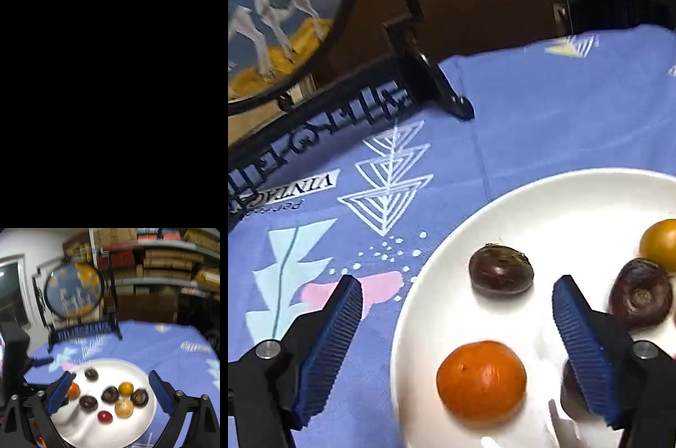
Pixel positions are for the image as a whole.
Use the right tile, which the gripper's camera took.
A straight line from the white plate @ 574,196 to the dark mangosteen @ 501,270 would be 8.5 centimetres long.
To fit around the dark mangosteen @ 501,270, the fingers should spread 4.1 centimetres.
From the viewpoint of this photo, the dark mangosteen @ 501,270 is 20.8 centimetres away.
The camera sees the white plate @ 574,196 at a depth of 24.7 centimetres.
